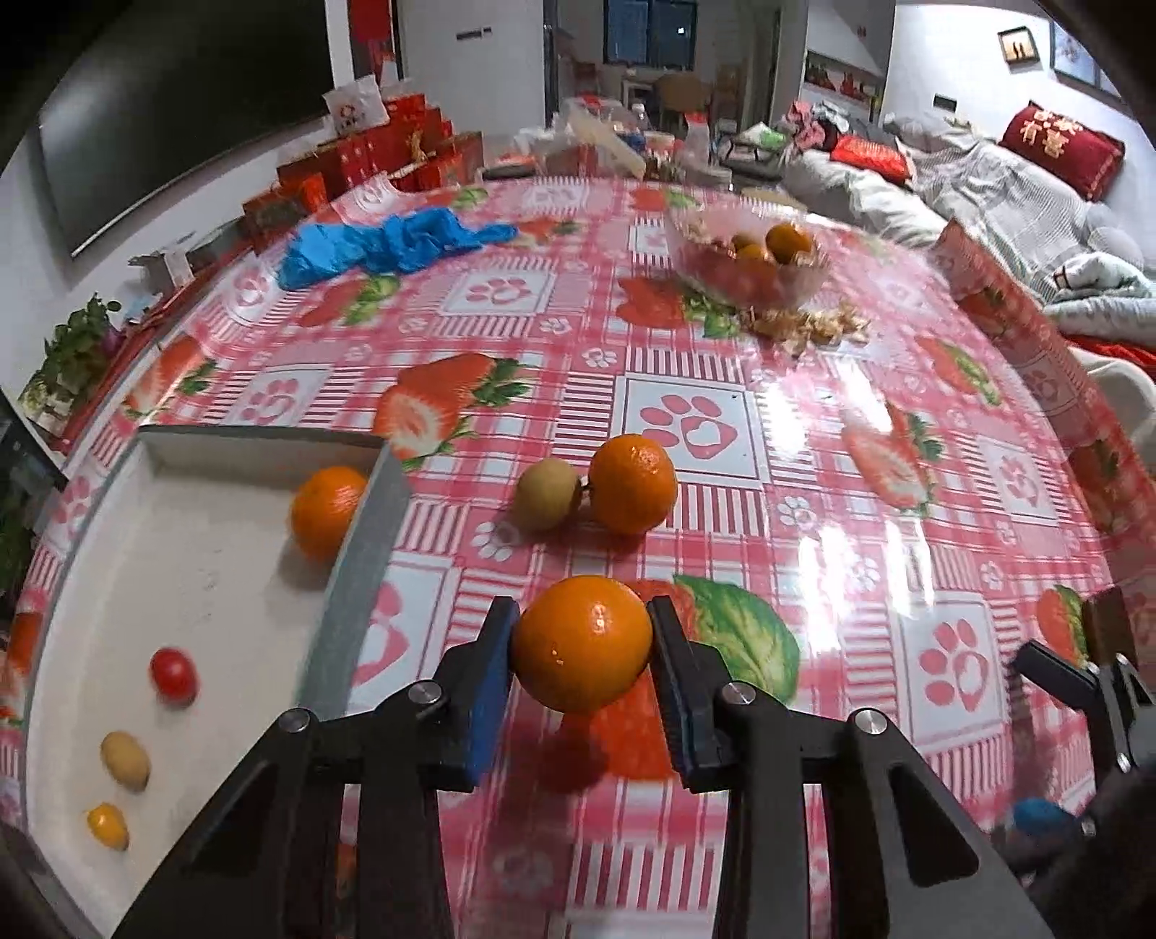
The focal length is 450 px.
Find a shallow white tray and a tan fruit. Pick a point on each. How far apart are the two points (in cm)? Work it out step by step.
Shallow white tray: pixel (222, 559), depth ≈ 16.0 cm
Tan fruit: pixel (548, 493), depth ≈ 16.5 cm
Gap across the image ≈ 16.2 cm
Depth gap = 16.5 - 16.0 = 0.5 cm
Distance = √(gap across the image² + depth gap²) = √(16.2² + 0.5²) = 16.2 cm
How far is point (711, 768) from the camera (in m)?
0.062
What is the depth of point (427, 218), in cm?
33.1
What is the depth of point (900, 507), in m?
0.184
